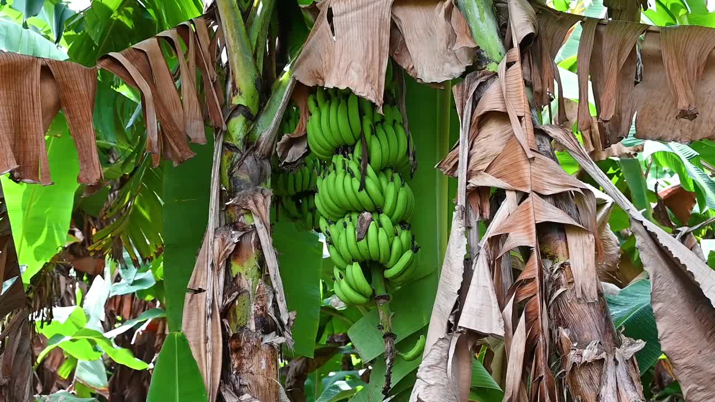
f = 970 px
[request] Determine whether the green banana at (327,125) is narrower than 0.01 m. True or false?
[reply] false
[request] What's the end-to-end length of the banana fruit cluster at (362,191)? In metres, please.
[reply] 0.67 m
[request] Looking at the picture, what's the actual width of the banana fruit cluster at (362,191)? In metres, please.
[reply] 0.30 m
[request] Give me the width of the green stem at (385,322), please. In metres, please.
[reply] 0.04 m
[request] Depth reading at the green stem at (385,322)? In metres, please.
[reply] 3.11 m
